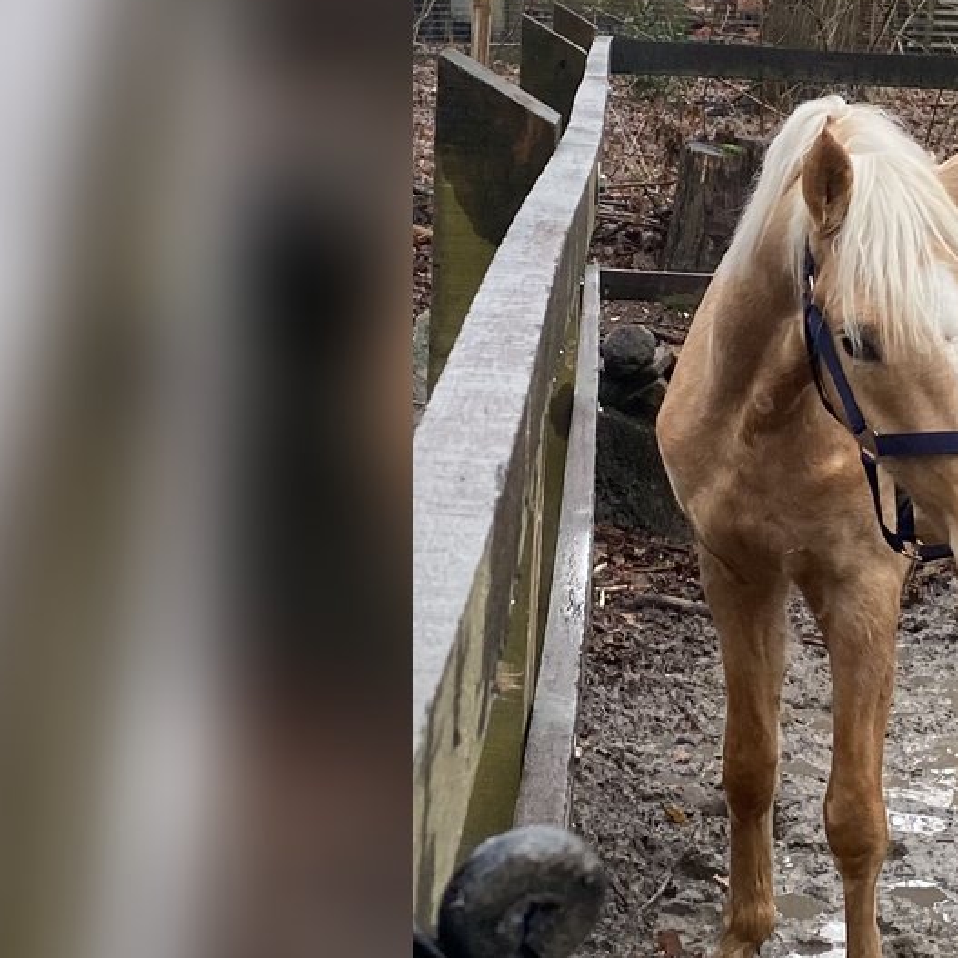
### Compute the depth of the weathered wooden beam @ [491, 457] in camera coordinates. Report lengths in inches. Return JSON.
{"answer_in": 99.2}

